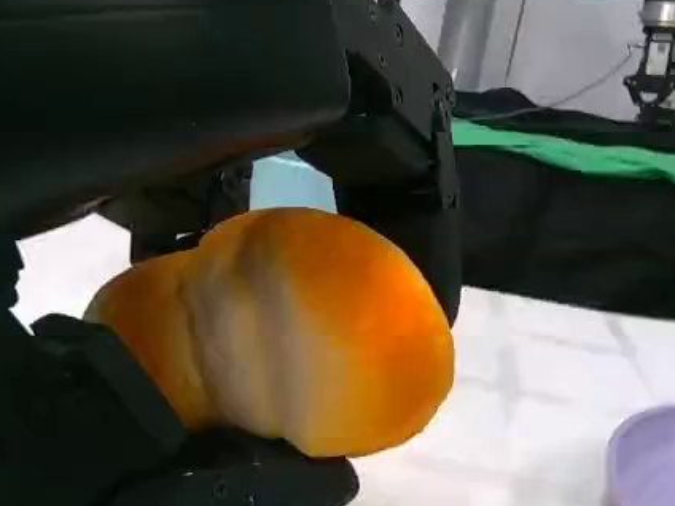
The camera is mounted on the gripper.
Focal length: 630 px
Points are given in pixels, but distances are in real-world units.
What's the as-the-crow-flies distance from point <556, 249> to point <564, 191>?
64 mm

Now determine: point <499, 229> or point <58, 256>, which is farther from the camera?
point <499, 229>

Point <556, 249> or point <58, 271>: which one is nearer the camera?
point <58, 271>

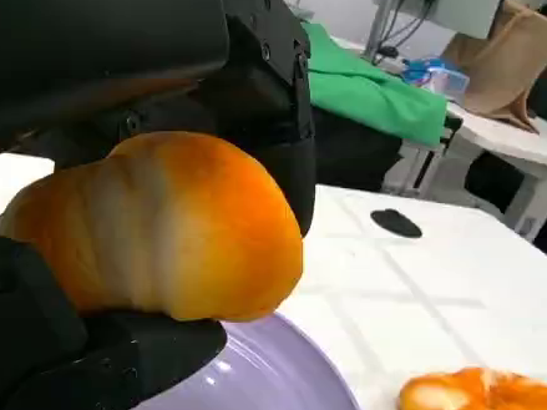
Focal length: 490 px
What's the as-the-crow-flies distance from point <496, 367> to point <466, 272>?
148 mm

Now determine: point <425, 229> or point <496, 367>, which is farther from the camera?
point <425, 229>

Point <313, 263> or point <466, 272>: which one is nearer the camera?
point <313, 263>

